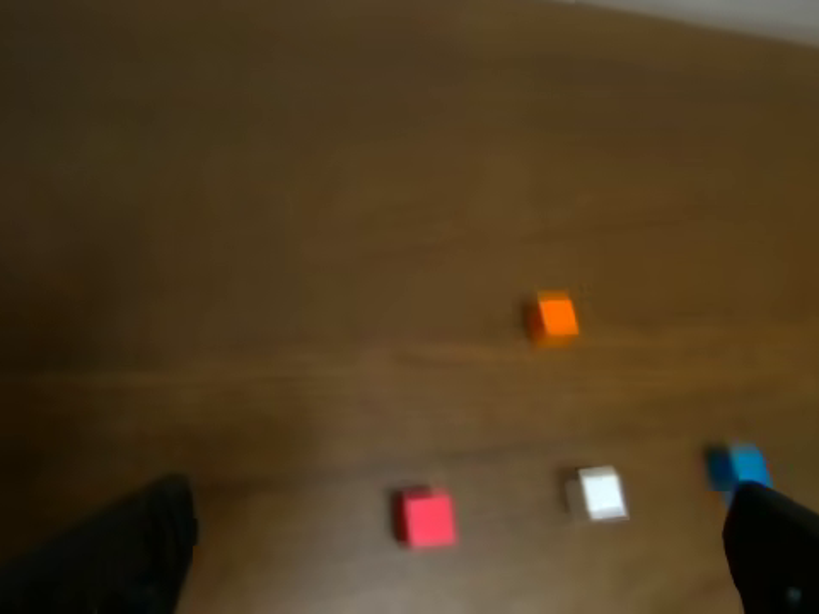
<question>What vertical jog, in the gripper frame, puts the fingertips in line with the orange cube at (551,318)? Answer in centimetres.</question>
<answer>Down 10.5 cm</answer>
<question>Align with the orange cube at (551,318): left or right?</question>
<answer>Right</answer>
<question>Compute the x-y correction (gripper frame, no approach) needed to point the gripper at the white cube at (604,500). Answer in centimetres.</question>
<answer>Right 8.2 cm, down 18.7 cm</answer>
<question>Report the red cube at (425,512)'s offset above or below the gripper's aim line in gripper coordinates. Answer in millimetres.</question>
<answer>Down 166 mm</answer>
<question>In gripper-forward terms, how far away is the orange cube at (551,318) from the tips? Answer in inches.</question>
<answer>Approximately 10.9 in</answer>
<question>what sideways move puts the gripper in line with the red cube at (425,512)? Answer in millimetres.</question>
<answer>Left 26 mm</answer>
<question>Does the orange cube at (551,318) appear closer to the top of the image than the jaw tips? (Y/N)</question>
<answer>Y</answer>
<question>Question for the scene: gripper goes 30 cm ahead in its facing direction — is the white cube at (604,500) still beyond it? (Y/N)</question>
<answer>N</answer>
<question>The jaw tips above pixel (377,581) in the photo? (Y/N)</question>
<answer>Y</answer>
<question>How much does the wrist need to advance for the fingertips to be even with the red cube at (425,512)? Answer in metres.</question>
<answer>Approximately 0.154 m</answer>
